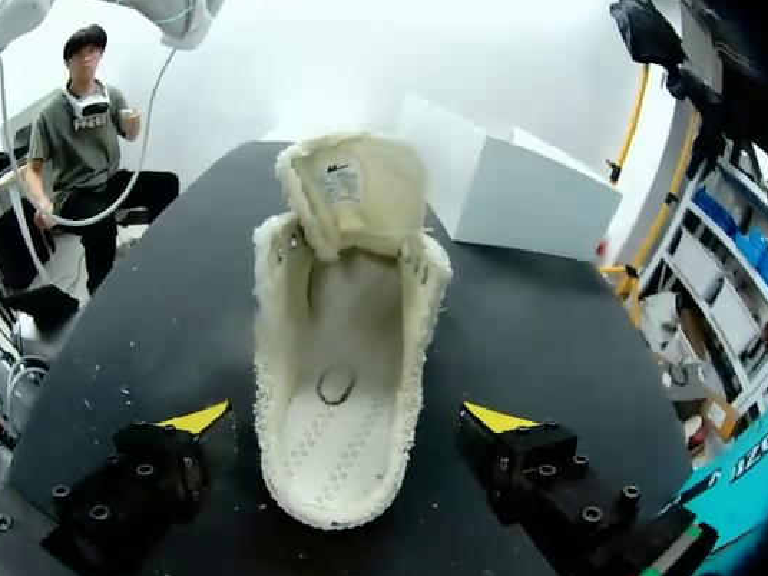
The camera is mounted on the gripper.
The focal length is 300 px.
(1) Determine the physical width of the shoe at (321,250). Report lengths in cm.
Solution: Probably around 8.2cm.
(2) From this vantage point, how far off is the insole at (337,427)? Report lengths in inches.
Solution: Maybe 6.4in.
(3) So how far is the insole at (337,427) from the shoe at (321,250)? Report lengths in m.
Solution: Estimated: 0.104m.
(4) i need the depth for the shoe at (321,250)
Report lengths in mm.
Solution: Approximately 179mm.
